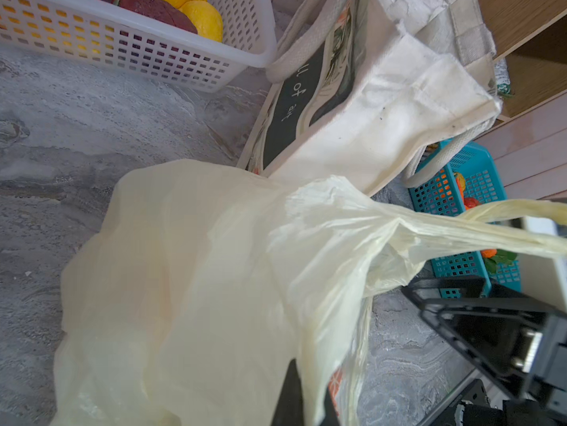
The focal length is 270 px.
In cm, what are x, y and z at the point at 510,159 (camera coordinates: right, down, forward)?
(56.0, -12.4, 61.6)

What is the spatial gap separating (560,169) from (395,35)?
67.3 centimetres

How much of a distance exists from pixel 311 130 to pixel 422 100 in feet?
0.29

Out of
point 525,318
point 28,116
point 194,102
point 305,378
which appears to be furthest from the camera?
point 194,102

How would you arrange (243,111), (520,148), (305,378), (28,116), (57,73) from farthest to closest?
(520,148), (243,111), (57,73), (28,116), (305,378)

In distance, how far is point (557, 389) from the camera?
167mm

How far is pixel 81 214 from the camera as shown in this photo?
0.26 meters

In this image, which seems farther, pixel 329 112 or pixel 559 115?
pixel 559 115

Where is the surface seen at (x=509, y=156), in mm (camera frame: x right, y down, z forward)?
(558, -130, 618)

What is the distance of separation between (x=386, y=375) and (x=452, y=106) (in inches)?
14.17

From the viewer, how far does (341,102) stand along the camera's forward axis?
19.8cm

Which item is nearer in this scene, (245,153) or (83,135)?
(83,135)

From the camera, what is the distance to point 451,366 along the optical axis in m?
0.47

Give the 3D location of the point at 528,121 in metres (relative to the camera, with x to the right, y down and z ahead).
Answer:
(0.576, -0.201, 0.585)

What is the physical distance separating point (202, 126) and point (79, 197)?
153 millimetres

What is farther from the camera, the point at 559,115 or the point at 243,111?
the point at 559,115

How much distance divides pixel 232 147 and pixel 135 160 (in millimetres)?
115

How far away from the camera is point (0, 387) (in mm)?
205

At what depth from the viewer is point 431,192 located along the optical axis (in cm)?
51.0

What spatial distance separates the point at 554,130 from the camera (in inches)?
21.60

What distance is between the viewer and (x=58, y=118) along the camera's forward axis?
0.906 ft

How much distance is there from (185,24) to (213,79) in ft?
0.18

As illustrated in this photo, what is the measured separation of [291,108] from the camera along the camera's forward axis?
0.26 metres
